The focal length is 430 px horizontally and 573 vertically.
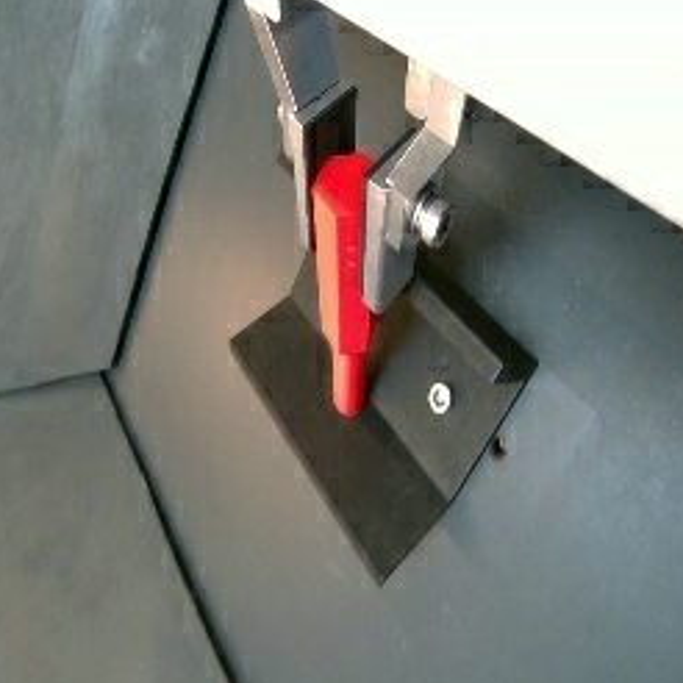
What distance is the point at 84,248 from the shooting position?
33.7 centimetres

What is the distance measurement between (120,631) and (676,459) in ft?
1.048

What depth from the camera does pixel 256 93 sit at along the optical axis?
0.897 feet

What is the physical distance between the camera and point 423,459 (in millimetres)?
195

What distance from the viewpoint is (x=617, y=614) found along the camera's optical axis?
15.6cm

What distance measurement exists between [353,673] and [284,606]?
0.168 feet

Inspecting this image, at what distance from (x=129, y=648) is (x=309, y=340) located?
205mm

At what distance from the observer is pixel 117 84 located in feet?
0.992

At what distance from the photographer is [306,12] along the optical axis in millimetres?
119

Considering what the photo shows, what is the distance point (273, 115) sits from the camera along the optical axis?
26.5cm

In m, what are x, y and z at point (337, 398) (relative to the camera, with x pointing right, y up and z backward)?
(-0.002, -0.020, -0.205)

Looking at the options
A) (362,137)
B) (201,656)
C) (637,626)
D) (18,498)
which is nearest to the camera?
(637,626)

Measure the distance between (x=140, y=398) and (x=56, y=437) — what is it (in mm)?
79

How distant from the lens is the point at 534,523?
6.82 inches

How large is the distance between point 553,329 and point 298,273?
0.428 ft

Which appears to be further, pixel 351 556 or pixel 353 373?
pixel 351 556

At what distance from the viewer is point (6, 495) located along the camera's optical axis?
0.335 meters

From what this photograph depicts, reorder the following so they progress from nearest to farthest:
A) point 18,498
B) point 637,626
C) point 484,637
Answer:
point 637,626 < point 484,637 < point 18,498

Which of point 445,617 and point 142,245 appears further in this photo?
point 142,245

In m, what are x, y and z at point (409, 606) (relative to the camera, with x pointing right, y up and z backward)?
(0.032, -0.094, -0.205)

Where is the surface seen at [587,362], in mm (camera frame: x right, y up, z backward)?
(92, -6, -164)

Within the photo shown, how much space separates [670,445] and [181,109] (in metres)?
0.316

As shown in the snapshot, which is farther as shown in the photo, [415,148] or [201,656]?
[201,656]
